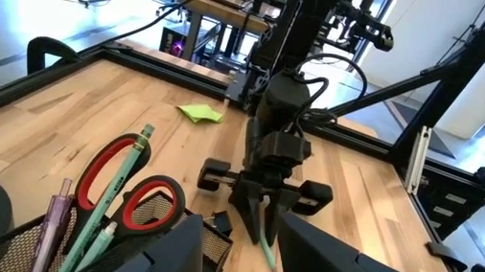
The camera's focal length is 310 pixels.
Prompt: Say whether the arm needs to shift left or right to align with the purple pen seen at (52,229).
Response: To line up with the purple pen seen at (52,229), the gripper must shift left.

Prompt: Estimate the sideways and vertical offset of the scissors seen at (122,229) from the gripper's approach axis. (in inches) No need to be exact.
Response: Aligning the claw with the scissors seen at (122,229) in the gripper frame takes 3 in left and 2 in down.

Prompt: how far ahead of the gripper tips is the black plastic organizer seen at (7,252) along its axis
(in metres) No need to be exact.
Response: The fingertips would come level with the black plastic organizer seen at (7,252) after a forward move of 0.09 m.

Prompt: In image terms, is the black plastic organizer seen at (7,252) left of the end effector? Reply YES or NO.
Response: YES

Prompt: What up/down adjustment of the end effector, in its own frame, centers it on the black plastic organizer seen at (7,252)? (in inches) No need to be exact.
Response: In the gripper's frame, the vertical correction needed to align with the black plastic organizer seen at (7,252) is 3 in down.

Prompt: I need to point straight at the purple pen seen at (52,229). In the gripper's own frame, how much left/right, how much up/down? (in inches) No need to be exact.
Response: In the tool frame, pointing the fingers straight at the purple pen seen at (52,229) calls for a shift of 5 in left and 2 in down.

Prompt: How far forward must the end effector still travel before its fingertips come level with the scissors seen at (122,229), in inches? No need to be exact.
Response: The scissors seen at (122,229) lies ahead of the gripper tips, along the gripper axis, by 4 in.

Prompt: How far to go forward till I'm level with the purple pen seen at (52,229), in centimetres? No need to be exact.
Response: In the gripper's forward direction, the gap from the tips to the purple pen seen at (52,229) measures 9 cm.

